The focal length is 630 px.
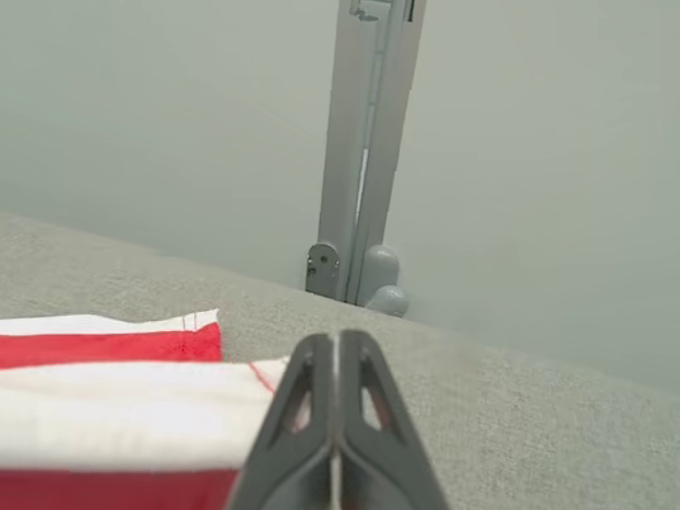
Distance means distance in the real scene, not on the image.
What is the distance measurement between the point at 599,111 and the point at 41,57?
1.885 ft

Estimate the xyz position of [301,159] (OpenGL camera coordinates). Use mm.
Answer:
(-40, 98, -654)

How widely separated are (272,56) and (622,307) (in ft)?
1.397

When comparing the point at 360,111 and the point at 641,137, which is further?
the point at 360,111

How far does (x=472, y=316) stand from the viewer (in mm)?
698

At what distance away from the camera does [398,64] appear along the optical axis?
1.940ft

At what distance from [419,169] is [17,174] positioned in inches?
19.98

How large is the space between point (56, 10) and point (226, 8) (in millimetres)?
198

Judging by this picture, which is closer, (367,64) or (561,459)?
(561,459)

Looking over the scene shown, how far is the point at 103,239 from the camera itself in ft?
1.383

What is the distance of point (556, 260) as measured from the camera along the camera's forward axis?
2.083 feet

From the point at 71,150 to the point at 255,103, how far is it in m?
0.252

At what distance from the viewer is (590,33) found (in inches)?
21.02

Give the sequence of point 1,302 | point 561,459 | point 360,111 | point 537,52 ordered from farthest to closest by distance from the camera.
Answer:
point 360,111
point 537,52
point 1,302
point 561,459

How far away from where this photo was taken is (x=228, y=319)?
1.138 ft

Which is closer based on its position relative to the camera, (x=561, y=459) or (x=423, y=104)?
(x=561, y=459)

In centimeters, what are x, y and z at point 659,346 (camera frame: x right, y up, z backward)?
(32.5, -9.5, -64.3)

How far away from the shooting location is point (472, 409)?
307mm

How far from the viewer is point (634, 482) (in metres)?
0.280

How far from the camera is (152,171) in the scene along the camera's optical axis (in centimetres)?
71.5

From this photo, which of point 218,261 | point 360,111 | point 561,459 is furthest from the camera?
point 218,261

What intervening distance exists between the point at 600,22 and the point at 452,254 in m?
0.253

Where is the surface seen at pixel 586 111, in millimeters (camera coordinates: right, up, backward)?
(214, 124, -562)
